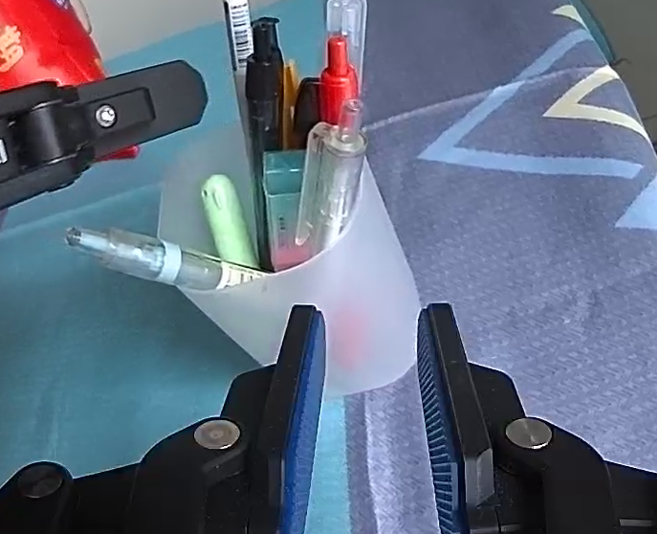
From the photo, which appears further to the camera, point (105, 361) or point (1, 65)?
point (1, 65)

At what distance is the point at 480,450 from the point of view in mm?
77

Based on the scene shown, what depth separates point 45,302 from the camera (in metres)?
0.33

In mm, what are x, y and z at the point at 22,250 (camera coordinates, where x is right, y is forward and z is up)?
(-204, 358, 4)

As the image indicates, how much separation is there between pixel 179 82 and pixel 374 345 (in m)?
0.11

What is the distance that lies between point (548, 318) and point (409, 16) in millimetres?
229

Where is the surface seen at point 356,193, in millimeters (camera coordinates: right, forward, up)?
(7, 158, 20)

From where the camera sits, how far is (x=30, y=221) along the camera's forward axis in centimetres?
37.1

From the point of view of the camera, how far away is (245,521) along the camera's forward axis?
0.08 metres

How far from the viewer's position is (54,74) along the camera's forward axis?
1.099 feet

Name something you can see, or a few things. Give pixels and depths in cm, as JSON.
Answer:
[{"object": "white pen", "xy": [233, 13], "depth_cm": 16.4}, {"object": "black marker", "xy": [264, 88], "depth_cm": 16.7}, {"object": "red-capped pen", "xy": [337, 80], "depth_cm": 14.2}, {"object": "frosted translucent plastic pen cup", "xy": [318, 280], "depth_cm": 16.5}, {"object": "teal barrel", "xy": [147, 255], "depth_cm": 14.8}]

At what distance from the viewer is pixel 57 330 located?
30.9 centimetres

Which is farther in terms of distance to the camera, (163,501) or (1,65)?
(1,65)

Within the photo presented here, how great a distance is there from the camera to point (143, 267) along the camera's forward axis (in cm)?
14.9

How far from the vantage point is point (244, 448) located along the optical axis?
0.09 meters

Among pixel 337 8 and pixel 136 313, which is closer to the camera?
pixel 337 8

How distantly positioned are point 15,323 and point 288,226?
0.780 ft
